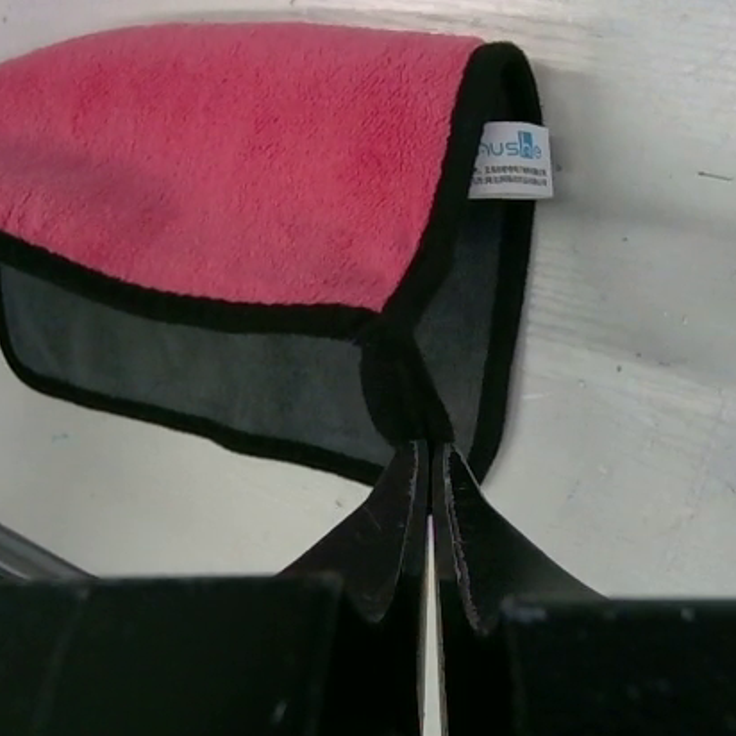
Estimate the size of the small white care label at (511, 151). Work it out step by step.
Real span: about 2.1 cm
Edges: (511, 122), (511, 199)
Span in pixels = 199 - 122 = 77 px
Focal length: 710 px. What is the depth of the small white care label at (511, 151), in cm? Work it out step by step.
Depth = focal length * real span / span in pixels = 710 * 2.1 / 77 = 19.4 cm
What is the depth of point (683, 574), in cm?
24.2
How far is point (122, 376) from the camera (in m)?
0.341
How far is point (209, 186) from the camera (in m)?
0.214
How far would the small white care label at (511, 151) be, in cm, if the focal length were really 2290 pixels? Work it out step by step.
Depth = focal length * real span / span in pixels = 2290 * 2.1 / 77 = 62.5 cm
